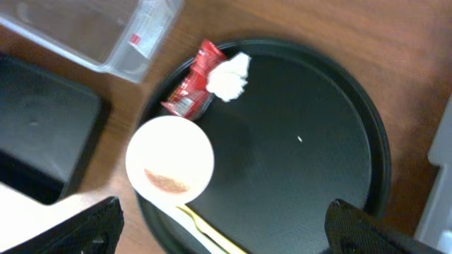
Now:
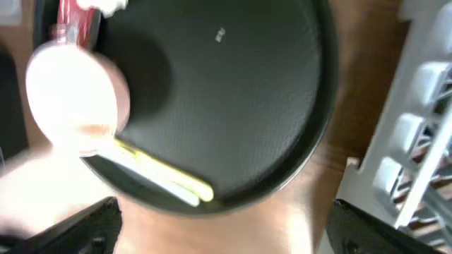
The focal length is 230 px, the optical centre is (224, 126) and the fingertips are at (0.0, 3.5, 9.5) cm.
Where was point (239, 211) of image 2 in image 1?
out of view
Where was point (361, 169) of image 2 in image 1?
out of view
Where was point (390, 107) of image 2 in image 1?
[431, 224]
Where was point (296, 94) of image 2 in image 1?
[351, 195]
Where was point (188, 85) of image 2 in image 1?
[263, 168]
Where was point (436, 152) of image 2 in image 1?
out of view
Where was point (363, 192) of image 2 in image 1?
out of view
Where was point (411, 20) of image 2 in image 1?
[440, 166]
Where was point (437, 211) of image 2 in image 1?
out of view
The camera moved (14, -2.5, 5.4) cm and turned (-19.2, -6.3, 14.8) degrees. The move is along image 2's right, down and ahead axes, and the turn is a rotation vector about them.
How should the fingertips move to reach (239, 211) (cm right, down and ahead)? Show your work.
In image 1: out of view, so can't triangulate
Depth ≈ 30.1 cm
Right of the camera = (x − centre x) × depth / focal length = (239 − 224) × 30.1 / 230 = 2.0 cm
Down from the camera = (y − centre y) × depth / focal length = (211 − 126) × 30.1 / 230 = 11.1 cm
From the fingertips = (right, down, depth) − fingertips = (2.0, 11.1, 30.1) − (0.0, 3.5, 9.5) = (2.0, 7.6, 20.6) cm
If I closed now, would that point be between the fingertips? no
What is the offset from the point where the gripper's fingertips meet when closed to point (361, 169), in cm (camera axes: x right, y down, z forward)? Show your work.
In image 1: out of view, so can't triangulate
Depth ≈ 23.0 cm
Right of the camera ≈ 13.9 cm
Down from the camera ≈ 4.4 cm
From the fingertips = (right, down, depth) − fingertips = (13.9, 4.4, 23.0) − (0.0, 3.5, 9.5) = (13.9, 0.9, 13.5) cm
If I closed now, would that point be between the fingertips? no
